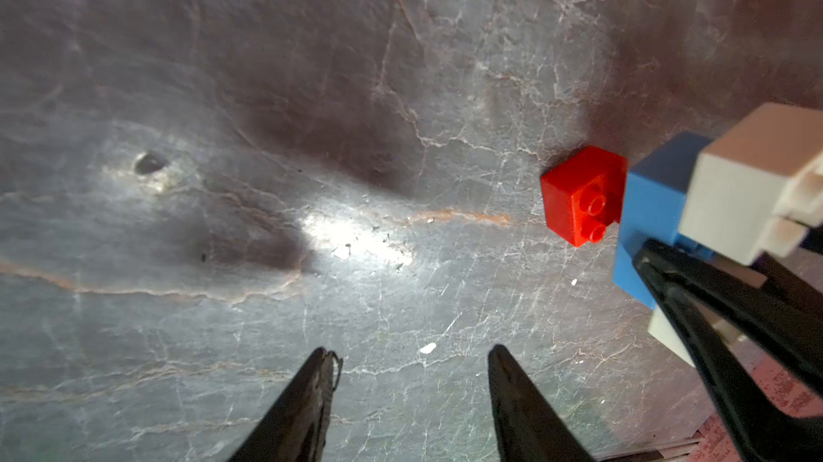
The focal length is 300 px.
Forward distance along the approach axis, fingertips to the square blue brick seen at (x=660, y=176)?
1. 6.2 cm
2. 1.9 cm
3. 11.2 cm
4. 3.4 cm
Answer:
4
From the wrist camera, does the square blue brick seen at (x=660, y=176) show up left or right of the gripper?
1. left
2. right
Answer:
2
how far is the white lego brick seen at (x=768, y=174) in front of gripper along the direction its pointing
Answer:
0.8 cm
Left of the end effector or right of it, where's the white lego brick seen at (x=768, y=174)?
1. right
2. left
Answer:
1
